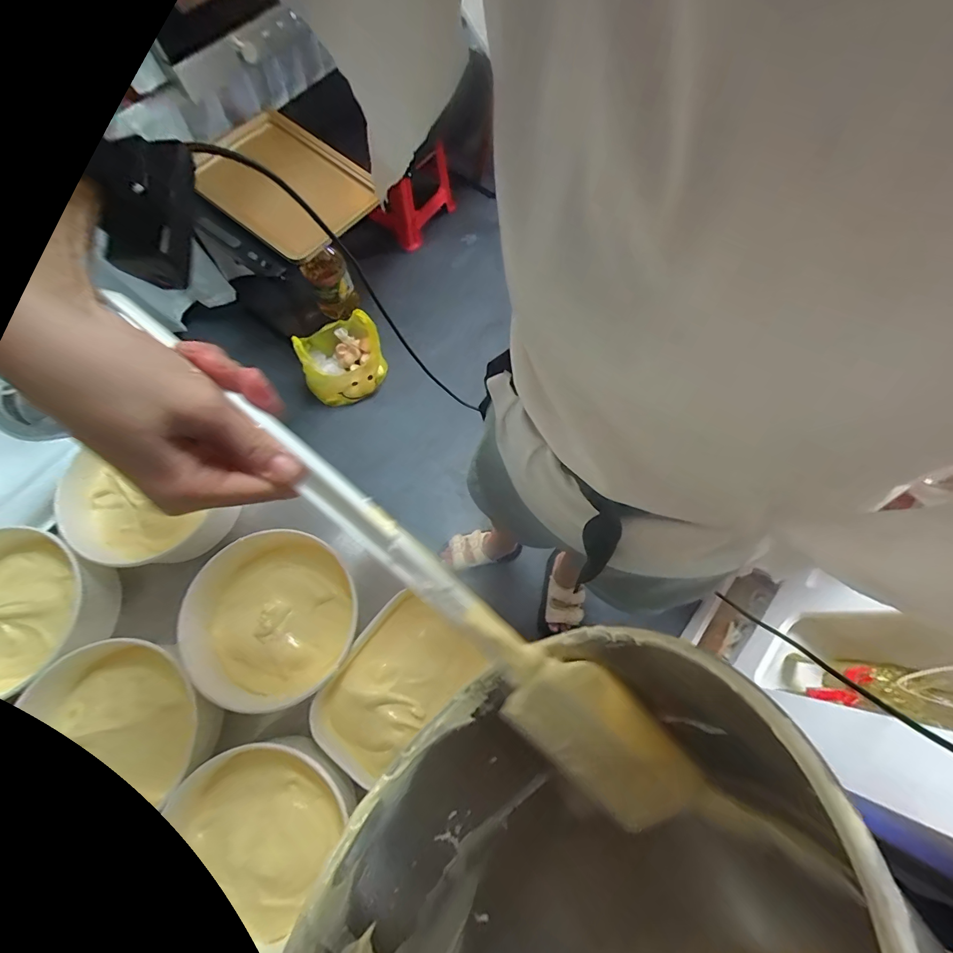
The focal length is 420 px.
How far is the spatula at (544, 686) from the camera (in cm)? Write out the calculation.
Edge pixels: (114, 293), (674, 815)
Real size ≈ 41.3 cm
Size in the image = sqrt((674 - 114)^2 + (815 - 293)^2) = 766 px
Distance = focal length * real size / size in the image = 420 * 41.3 / 766 = 22.6 cm
